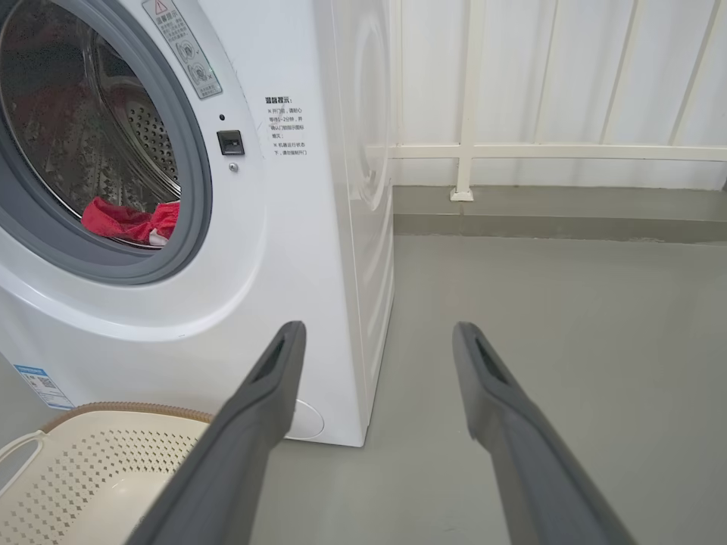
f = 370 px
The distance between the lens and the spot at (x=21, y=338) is 517 mm.
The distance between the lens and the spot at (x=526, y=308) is 772 mm.
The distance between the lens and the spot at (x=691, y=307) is 728 mm.
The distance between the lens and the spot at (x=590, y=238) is 978 mm.
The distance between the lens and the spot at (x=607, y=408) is 562 mm.
